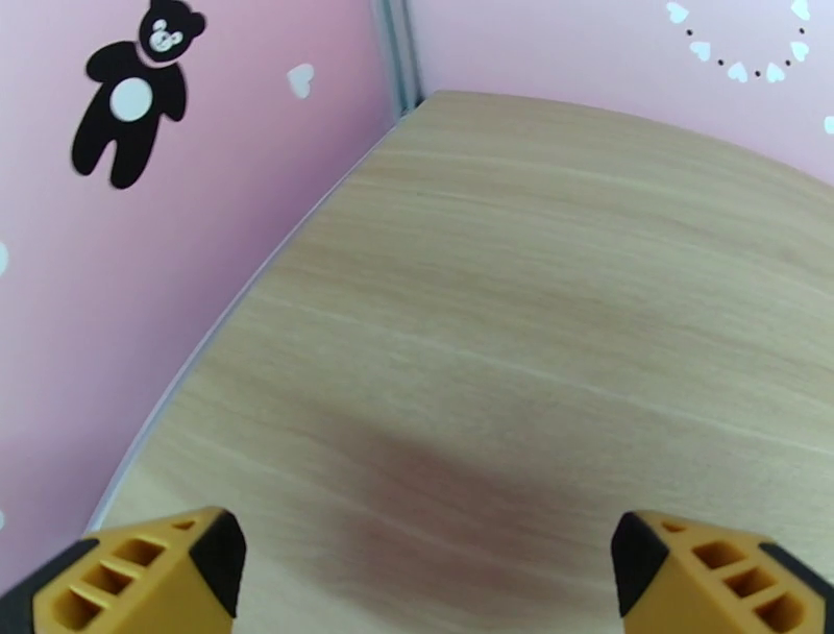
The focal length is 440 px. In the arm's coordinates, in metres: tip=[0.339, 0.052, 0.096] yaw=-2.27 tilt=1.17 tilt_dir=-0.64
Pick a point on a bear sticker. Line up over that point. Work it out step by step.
Bear sticker: pixel (133, 89)
Going straight down, the gripper lands at: (459, 577)
Error right in the picture: about -0.188 m
Error up in the picture: about 0.228 m
Picture right, in the arm's axes = (cos(yaw), sin(yaw)) = (cos(-2.27), sin(-2.27)) = (-0.644, -0.765)
Picture up, in the arm's axes = (-sin(yaw), cos(yaw)) = (0.765, -0.644)
Move = error right * picture right + error up * picture up = -0.188 * (-0.644, -0.765) + 0.228 * (0.765, -0.644) = (0.295, -0.003) m
Target = tip + move = (0.339, 0.052) + (0.295, -0.003) = (0.634, 0.049) m
Distance to move = sqrt(0.295^2 + (-0.003)^2) = 0.295 m
Lined up before the move (within 0.02 m)? 0.295 >= 0.02, so no
